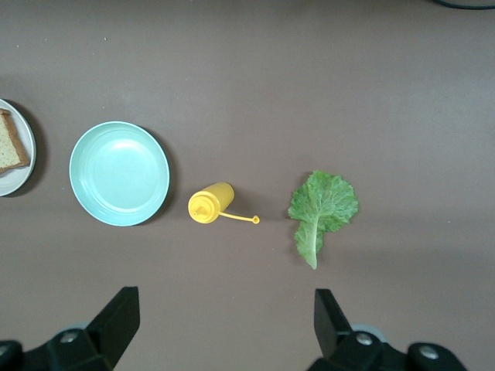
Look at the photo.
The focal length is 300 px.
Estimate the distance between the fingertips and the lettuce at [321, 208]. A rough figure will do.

Roughly 0.40 m

